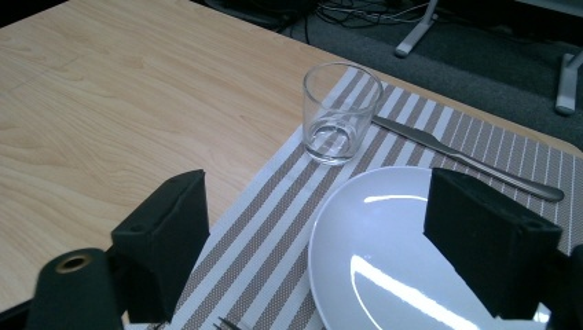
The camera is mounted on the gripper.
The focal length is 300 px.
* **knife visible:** yes
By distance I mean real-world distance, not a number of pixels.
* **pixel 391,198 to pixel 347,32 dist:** 166.1 cm
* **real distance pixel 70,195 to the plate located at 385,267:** 30.7 cm
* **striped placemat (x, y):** 275,226
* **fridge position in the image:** fridge not visible
